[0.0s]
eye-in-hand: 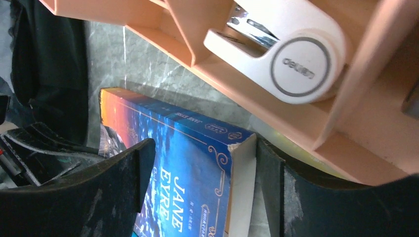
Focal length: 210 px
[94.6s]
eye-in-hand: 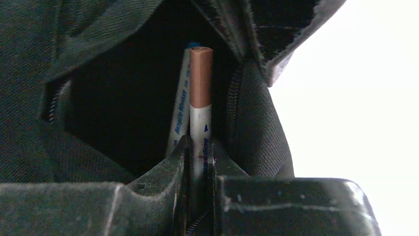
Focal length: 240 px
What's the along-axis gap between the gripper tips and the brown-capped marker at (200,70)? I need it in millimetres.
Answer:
11mm
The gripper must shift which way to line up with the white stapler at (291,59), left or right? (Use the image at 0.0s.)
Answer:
Right
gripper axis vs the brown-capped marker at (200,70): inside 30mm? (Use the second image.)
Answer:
No
